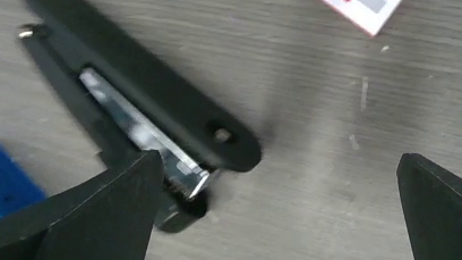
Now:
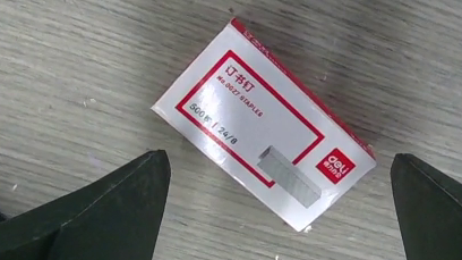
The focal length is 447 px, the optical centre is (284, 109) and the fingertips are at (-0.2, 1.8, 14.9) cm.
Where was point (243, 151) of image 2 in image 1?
out of view
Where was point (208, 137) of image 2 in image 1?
out of view
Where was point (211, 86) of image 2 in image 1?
out of view
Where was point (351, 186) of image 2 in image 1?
out of view
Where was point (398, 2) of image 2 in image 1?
out of view
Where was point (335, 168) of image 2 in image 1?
out of view
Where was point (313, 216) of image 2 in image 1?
[382, 19]
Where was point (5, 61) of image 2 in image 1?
out of view
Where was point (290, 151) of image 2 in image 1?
out of view
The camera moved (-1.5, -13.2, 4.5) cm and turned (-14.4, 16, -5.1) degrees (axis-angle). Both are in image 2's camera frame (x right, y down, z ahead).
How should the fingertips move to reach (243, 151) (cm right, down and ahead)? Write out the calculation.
Same point in image 1: out of view, so can't triangulate
Estimated depth ≈ 15.1 cm
Right of the camera = (x - centre x) × depth / focal length = (243 - 284) × 15.1 / 447 = -1.4 cm
Down from the camera = (y - centre y) × depth / focal length = (151 - 109) × 15.1 / 447 = 1.4 cm
Offset = (right, down, depth) - fingertips = (-1.4, 1.4, 15.1) - (-0.2, 1.8, 14.9) = (-1.2, -0.4, 0.2) cm
Between the fingers? yes
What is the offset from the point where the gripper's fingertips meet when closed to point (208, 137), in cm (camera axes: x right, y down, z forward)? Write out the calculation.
Same point in image 1: out of view, so can't triangulate
Estimated depth ≈ 14.9 cm
Right of the camera = (x - centre x) × depth / focal length = (208 - 284) × 14.9 / 447 = -2.5 cm
Down from the camera = (y - centre y) × depth / focal length = (137 - 109) × 14.9 / 447 = 0.9 cm
Offset = (right, down, depth) - fingertips = (-2.5, 0.9, 14.9) - (-0.2, 1.8, 14.9) = (-2.3, -0.9, 0.0) cm
Between the fingers? maybe
